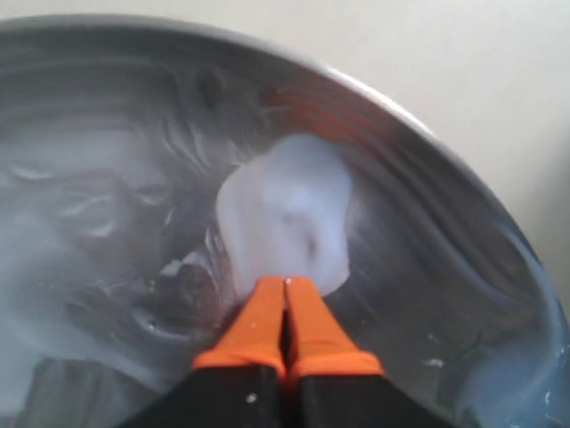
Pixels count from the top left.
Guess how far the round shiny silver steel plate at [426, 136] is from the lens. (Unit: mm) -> It's 124 millimeters away.
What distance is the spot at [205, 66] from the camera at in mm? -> Approximately 117 millimeters.
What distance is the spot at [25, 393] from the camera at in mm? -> About 117 millimeters.
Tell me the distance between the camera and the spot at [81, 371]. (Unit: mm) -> Its depth is about 119 millimeters.
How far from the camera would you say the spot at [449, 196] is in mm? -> 129 millimeters, roughly.
